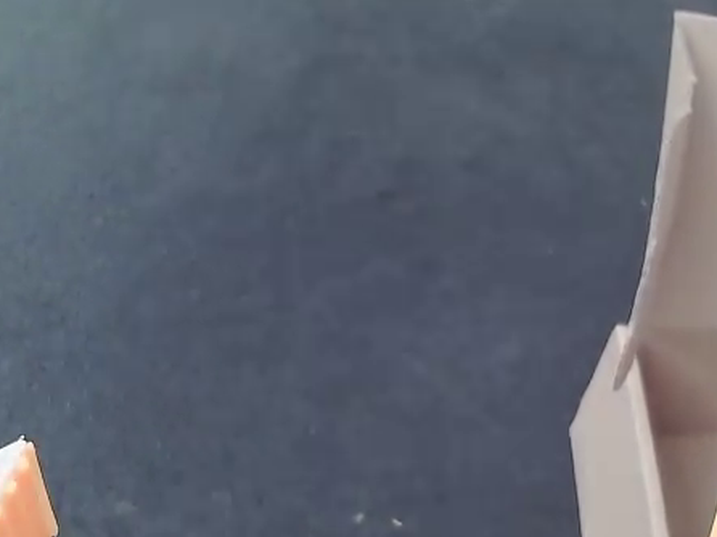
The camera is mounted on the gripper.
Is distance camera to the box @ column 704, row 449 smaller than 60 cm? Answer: Yep.
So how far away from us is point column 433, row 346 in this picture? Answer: 43.3 cm.
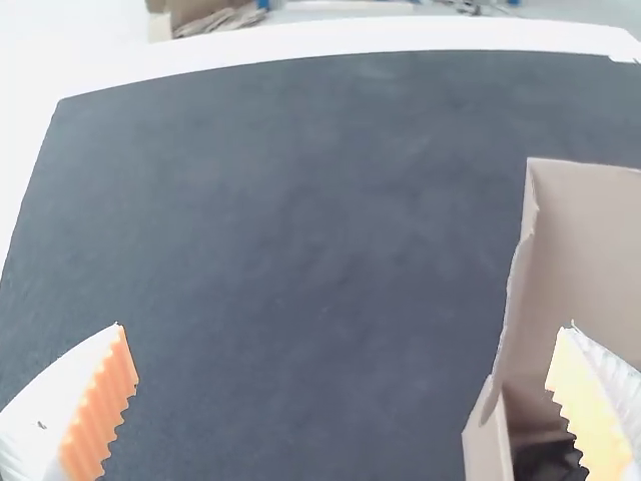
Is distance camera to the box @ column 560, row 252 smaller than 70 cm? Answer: Yep.
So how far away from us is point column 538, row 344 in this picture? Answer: 29.6 cm.
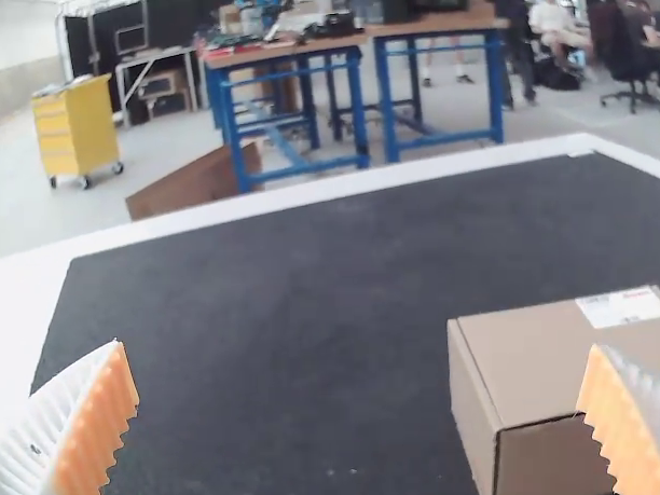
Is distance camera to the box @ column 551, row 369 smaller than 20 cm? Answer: Nope.
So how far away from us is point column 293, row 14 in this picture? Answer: 340.6 cm.
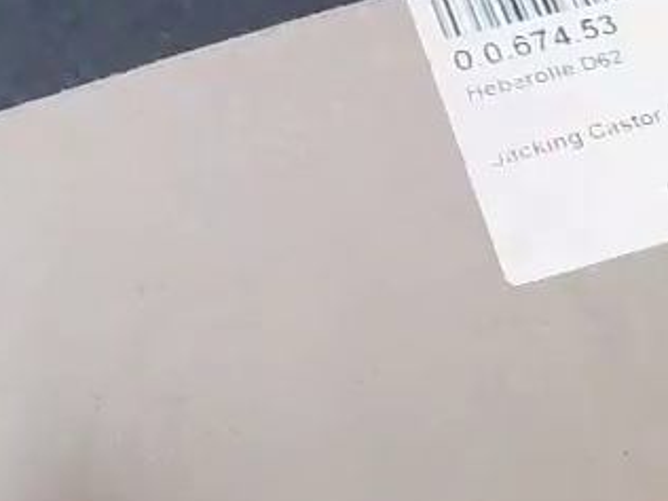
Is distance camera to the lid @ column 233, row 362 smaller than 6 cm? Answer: Nope.
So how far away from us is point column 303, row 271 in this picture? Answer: 13.6 cm.
